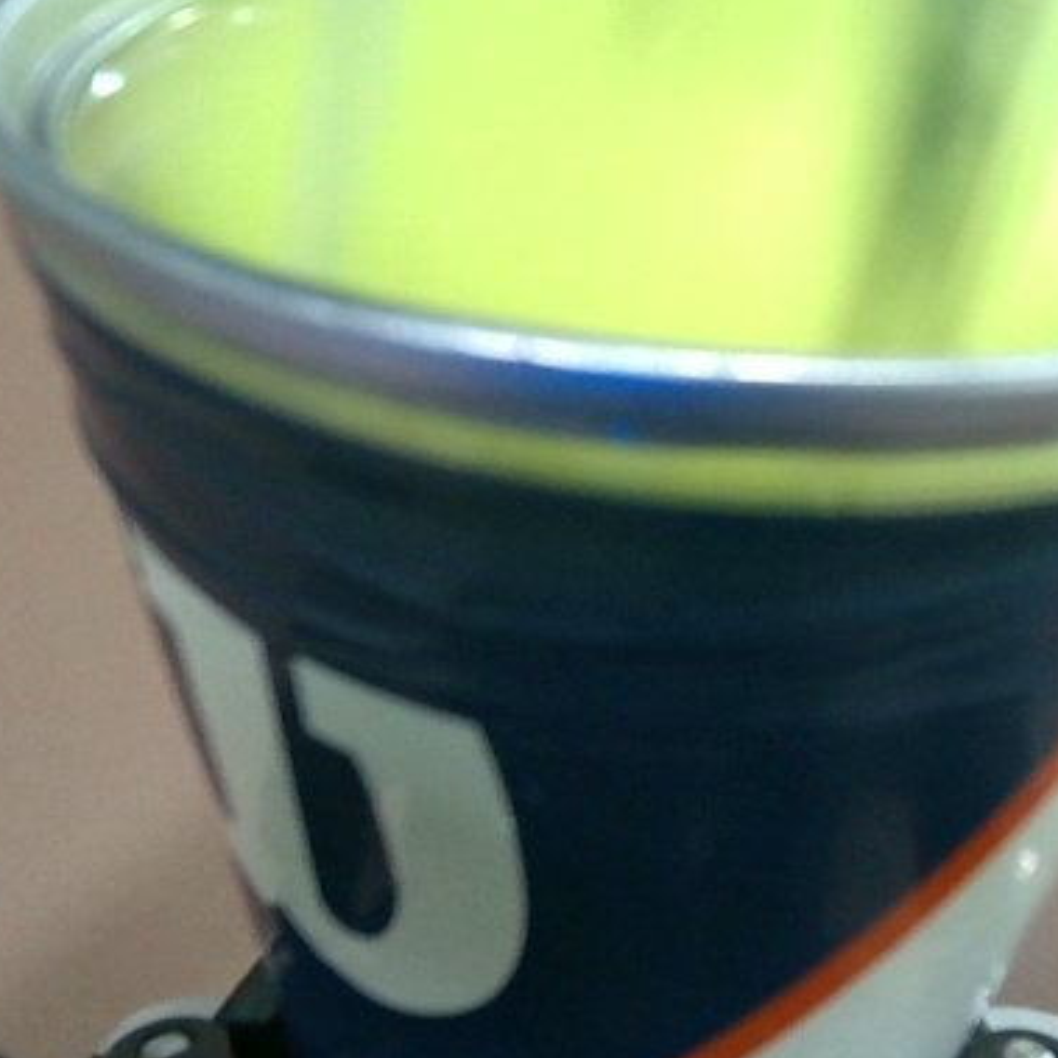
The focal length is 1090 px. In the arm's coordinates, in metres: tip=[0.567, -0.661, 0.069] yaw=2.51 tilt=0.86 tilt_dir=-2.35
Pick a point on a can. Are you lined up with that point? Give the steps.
Can: pixel (618, 718)
Going straight down, the gripper lands at: (613, 971)
Gap right in the image ≈ -0.009 m
Gap up in the image ≈ -0.025 m, after correcting for the viewing angle (in raw pixels, the point is above the landing spot)
Image right, in the arm's axes = (cos(yaw), sin(yaw)) = (cos(2.51), sin(2.51)) = (-0.807, 0.590)
Image up, in the arm's axes = (-sin(yaw), cos(yaw)) = (-0.590, -0.807)
Move = gap right · image right + gap up · image up = -0.009 · (-0.807, 0.590) + (-0.025) · (-0.590, -0.807) = (0.022, 0.015) m
New position = tip + move = (0.567, -0.661) + (0.022, 0.015) = (0.589, -0.646) m
Length of the move = √(0.022² + 0.015²) = 0.027 m
Lined up (within 0.02 m)? 0.027 ≥ 0.02, so no
